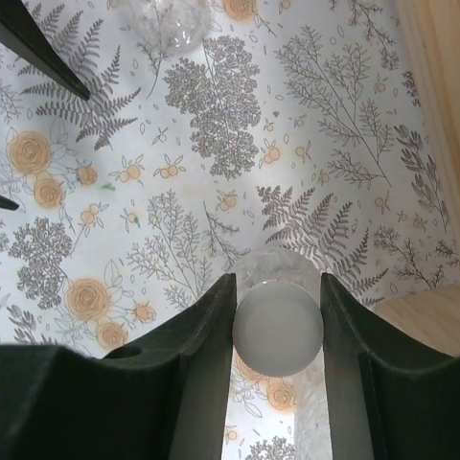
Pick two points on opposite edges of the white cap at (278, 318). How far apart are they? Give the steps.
True size ≈ 3.4 cm
Opposite edges: (278, 281), (278, 376)
Apparent size = 376 − 281 = 95 px
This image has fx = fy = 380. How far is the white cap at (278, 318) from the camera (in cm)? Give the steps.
Distance = focal length × true size ÷ apparent size = 380 × 3.4 ÷ 95 = 13.6 cm
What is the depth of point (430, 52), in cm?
14.1
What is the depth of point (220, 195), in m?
0.353
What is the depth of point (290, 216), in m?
0.354
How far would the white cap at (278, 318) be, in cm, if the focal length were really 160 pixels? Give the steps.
Distance = focal length × true size ÷ apparent size = 160 × 3.4 ÷ 95 = 5.7 cm
